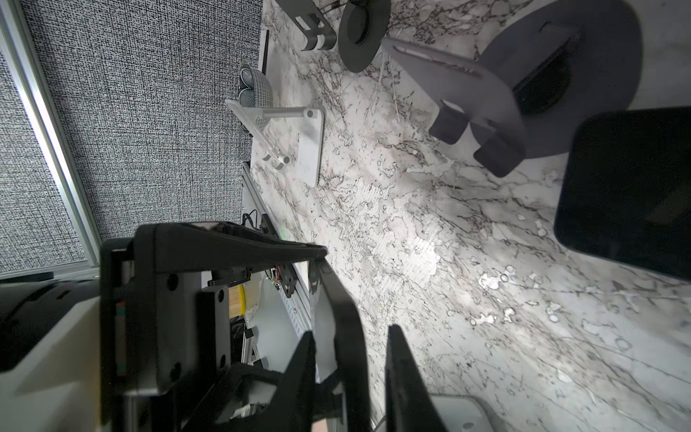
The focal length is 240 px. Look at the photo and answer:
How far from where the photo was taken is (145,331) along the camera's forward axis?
10.1cm

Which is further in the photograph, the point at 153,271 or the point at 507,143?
the point at 507,143

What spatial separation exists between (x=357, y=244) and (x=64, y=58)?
629mm

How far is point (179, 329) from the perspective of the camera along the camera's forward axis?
118mm

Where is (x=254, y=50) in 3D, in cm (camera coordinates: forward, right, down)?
(59.4, -19.8, -36.1)

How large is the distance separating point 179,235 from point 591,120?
216mm

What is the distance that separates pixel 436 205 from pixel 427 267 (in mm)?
57

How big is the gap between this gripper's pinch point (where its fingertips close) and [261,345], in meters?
0.812

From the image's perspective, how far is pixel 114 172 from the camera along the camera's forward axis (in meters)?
0.592

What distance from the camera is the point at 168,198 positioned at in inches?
27.32

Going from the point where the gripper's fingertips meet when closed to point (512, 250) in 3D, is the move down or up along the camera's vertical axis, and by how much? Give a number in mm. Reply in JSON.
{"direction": "up", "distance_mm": 22}

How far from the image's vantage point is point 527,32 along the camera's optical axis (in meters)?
0.150

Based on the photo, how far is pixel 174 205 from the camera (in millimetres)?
712

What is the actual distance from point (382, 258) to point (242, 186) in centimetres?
63.1

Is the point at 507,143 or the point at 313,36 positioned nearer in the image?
the point at 507,143

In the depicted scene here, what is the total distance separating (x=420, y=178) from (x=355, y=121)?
0.371 ft

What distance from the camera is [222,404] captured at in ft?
0.411

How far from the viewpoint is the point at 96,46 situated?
461 mm

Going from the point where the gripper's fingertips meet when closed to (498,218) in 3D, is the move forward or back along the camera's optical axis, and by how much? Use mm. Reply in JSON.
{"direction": "forward", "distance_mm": 81}

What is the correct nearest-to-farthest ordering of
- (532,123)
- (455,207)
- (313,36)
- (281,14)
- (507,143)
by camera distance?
(507,143) → (532,123) → (455,207) → (313,36) → (281,14)

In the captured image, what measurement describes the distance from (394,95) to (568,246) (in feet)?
0.585

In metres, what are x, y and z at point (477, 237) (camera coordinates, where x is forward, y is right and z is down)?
(0.189, 0.111, 0.022)

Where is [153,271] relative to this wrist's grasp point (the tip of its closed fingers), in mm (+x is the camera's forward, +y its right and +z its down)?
(8, -77, -25)

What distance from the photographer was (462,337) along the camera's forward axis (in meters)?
0.208

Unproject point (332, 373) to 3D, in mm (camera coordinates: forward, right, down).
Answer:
(74, -1, 48)

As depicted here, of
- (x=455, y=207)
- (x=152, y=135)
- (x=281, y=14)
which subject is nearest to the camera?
(x=455, y=207)

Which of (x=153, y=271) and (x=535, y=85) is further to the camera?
(x=535, y=85)
